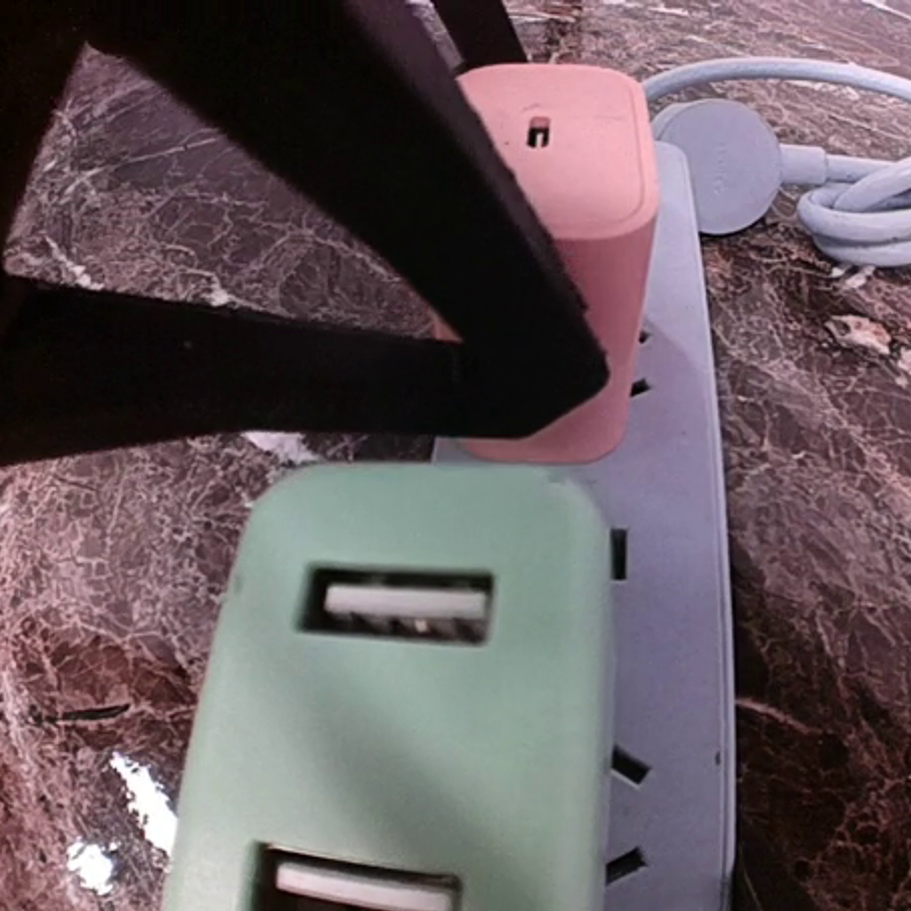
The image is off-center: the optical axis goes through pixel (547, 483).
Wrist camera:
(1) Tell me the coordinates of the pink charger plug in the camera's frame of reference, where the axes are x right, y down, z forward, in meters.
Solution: (0.003, -0.043, 0.075)
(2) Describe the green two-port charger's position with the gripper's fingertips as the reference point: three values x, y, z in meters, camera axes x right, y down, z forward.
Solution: (-0.008, -0.037, -0.059)
